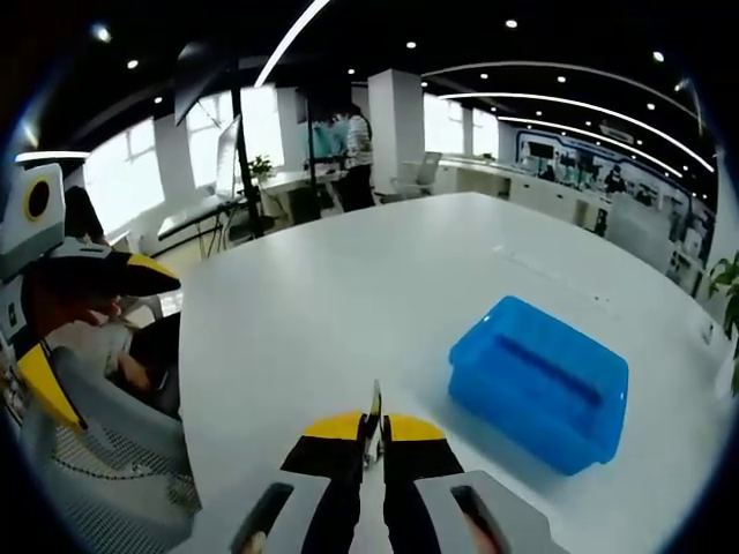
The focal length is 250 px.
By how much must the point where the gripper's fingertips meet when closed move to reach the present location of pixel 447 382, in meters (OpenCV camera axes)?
(0.066, 0.023, 0.087)

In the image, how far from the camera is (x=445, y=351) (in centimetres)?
24.5

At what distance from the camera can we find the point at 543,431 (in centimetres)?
12.5

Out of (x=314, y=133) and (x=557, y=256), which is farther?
(x=314, y=133)

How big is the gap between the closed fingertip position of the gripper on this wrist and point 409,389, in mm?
93

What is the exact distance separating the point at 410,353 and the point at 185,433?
251 millimetres

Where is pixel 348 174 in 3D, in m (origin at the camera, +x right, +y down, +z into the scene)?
(-0.204, -0.967, 1.824)

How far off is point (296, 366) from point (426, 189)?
82.88 inches

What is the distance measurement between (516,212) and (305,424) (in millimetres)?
897

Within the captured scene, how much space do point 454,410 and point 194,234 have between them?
4185mm

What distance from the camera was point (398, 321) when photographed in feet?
0.955

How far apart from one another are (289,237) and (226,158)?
331 millimetres

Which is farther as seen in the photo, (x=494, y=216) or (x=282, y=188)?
(x=282, y=188)

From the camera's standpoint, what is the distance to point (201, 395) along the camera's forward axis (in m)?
0.197

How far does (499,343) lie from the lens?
235 mm

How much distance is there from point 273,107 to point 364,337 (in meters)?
4.405

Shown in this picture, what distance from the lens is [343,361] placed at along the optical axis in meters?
0.242

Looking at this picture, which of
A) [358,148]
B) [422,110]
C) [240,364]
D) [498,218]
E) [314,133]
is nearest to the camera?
[240,364]

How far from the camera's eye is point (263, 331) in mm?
283

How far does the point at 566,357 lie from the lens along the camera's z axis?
0.609ft

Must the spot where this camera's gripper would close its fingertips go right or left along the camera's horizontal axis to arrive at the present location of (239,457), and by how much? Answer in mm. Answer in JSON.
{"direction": "left", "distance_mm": 116}

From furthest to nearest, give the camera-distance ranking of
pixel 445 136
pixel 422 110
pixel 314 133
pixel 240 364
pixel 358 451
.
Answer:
pixel 445 136
pixel 422 110
pixel 314 133
pixel 240 364
pixel 358 451

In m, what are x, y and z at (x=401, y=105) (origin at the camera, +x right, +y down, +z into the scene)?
(0.380, -2.538, 2.570)

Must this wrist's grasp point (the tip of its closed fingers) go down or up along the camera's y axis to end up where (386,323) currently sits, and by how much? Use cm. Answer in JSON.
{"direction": "up", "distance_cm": 2.5}

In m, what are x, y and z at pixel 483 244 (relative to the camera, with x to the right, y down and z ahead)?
(0.238, -0.106, 0.483)

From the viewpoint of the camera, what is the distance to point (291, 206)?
2.292 meters

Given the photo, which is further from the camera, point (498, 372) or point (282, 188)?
point (282, 188)
